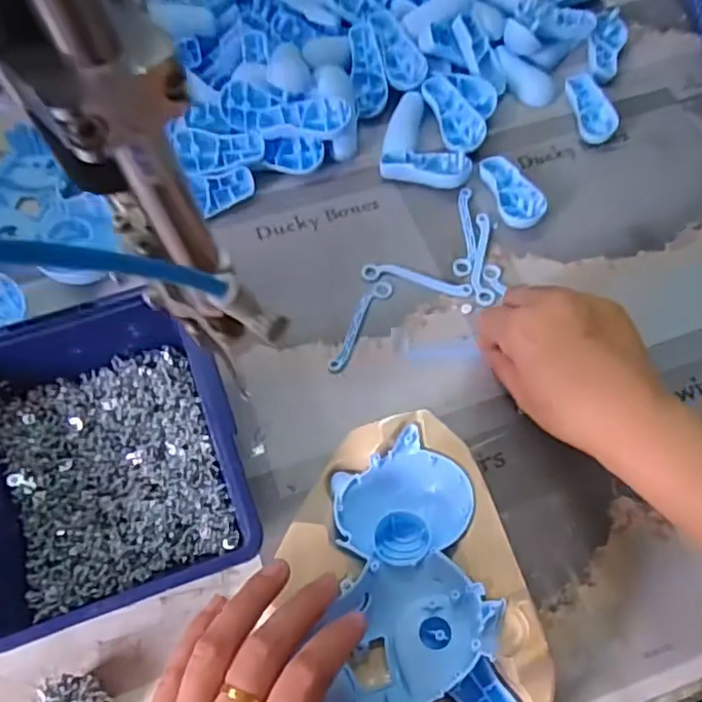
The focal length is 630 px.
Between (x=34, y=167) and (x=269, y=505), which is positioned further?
(x=34, y=167)

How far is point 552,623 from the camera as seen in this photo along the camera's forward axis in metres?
0.331

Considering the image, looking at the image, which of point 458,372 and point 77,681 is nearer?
point 77,681

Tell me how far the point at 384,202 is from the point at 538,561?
288 mm

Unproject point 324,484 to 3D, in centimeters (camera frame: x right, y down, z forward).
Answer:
(-1.4, 7.7, 35.8)

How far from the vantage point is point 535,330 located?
1.110 feet

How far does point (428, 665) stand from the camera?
11.88 inches

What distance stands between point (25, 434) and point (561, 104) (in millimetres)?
473

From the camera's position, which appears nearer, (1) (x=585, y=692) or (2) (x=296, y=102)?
(1) (x=585, y=692)

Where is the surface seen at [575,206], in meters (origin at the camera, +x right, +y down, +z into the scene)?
(0.171, -0.108, 0.485)

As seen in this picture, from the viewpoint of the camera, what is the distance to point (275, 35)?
54.5 cm

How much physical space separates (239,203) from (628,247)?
29.2 centimetres

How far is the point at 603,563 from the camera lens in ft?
1.147

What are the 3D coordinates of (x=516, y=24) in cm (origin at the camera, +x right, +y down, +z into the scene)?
(13.7, -26.3, 54.0)

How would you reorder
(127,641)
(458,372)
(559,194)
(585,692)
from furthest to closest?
(559,194) → (458,372) → (127,641) → (585,692)

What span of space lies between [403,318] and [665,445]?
202 millimetres

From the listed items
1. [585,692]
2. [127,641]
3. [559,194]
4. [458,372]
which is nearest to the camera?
[585,692]

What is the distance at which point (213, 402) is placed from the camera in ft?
1.132

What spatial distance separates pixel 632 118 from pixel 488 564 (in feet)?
1.330

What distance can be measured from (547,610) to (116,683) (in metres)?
0.242

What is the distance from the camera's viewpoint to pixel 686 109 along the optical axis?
53.3cm

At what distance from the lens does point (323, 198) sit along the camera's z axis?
0.506 metres

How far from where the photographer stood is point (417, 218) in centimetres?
48.9
